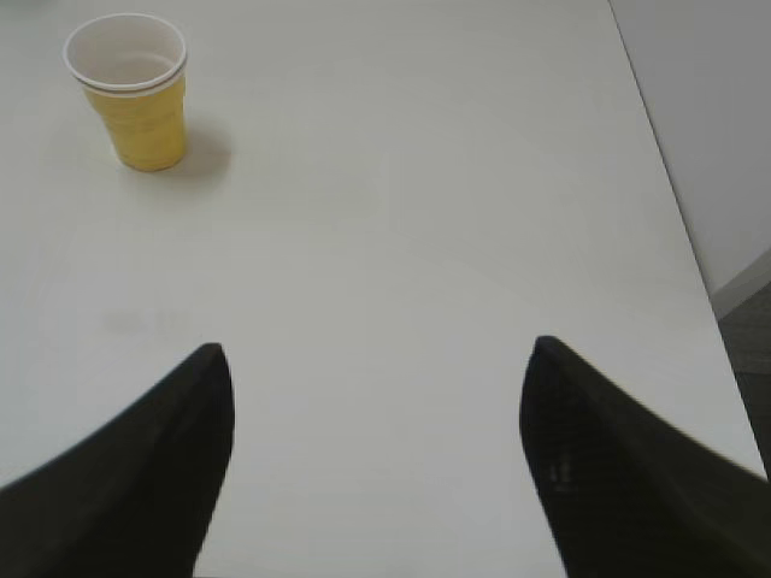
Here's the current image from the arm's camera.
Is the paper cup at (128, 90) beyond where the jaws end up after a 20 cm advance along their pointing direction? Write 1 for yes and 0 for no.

1

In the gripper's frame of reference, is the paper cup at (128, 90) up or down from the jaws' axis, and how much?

2.3 cm up

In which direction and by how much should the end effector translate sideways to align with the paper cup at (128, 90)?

14.3 cm left

